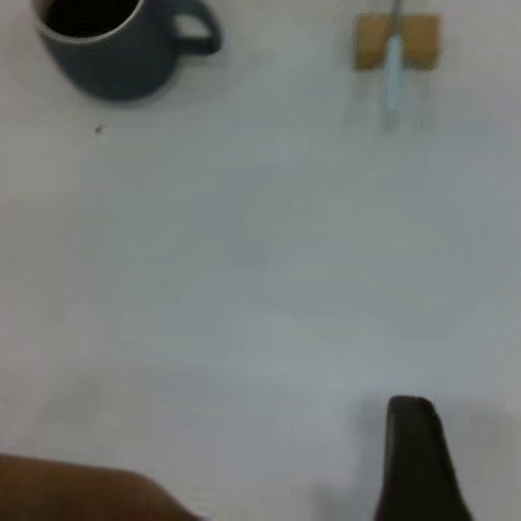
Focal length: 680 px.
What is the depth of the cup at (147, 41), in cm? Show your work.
Actual span: about 12.6 cm
Edges: (42, 41), (221, 41)
Span in the image = 221 - 42 = 179 px
Depth = focal length * actual span / span in the image = 680 * 12.6 / 179 = 47.9 cm
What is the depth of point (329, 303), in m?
0.480
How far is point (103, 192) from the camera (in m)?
0.506
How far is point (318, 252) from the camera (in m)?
0.489
